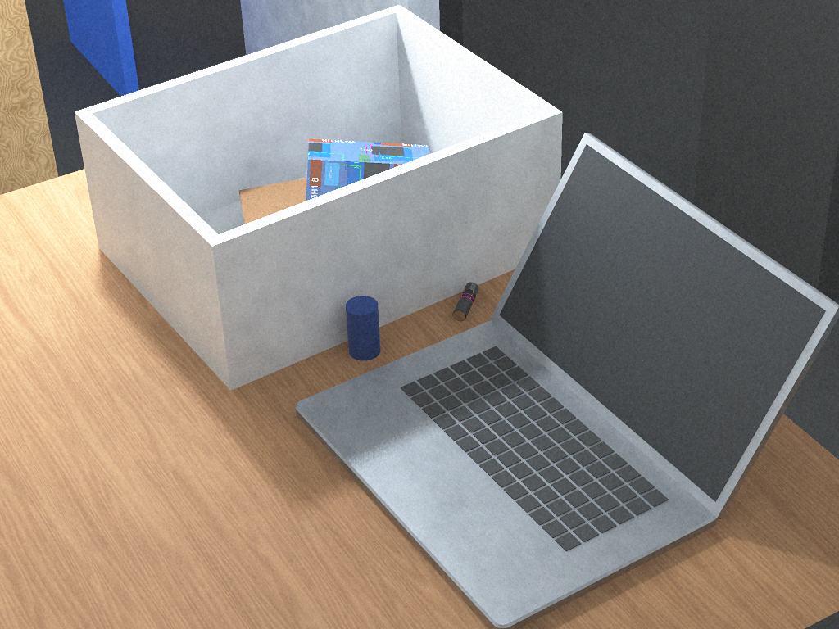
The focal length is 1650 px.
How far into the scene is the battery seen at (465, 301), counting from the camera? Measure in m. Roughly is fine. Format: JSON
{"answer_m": 1.7}

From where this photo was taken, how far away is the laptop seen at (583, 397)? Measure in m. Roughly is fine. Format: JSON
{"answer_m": 1.5}

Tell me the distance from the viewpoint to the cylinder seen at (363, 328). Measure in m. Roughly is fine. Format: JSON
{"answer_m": 1.6}

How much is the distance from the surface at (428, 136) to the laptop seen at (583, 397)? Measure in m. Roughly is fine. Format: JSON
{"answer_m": 0.5}

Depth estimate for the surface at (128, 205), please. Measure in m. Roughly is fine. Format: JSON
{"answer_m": 1.7}

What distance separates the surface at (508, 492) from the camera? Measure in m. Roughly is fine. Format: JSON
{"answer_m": 1.5}

